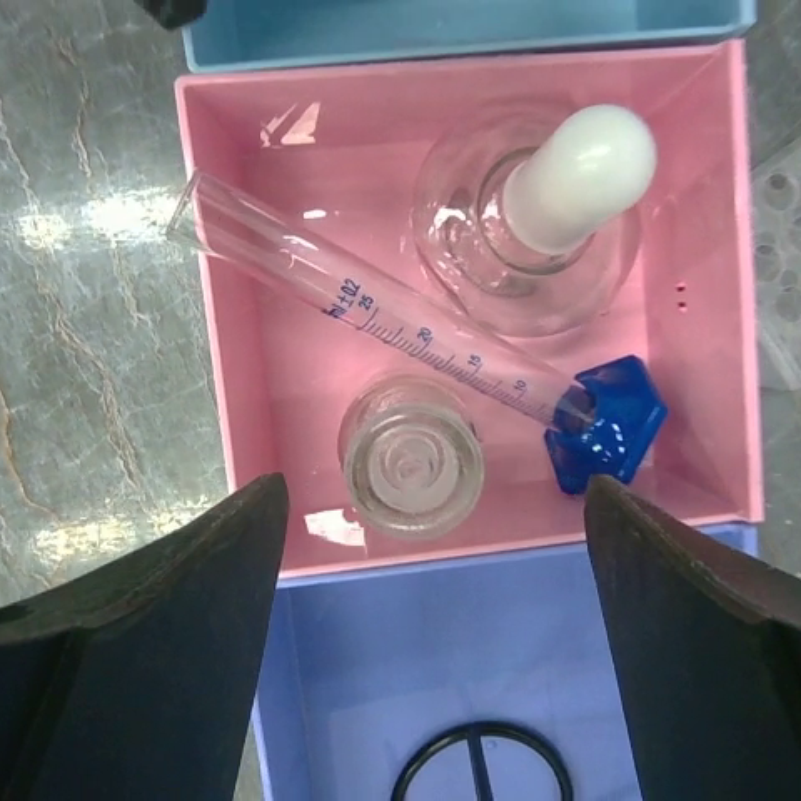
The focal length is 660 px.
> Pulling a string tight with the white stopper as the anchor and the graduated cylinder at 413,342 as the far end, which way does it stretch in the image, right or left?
left
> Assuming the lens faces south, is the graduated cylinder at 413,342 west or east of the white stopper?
east
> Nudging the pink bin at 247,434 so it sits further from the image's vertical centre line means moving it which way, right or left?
left
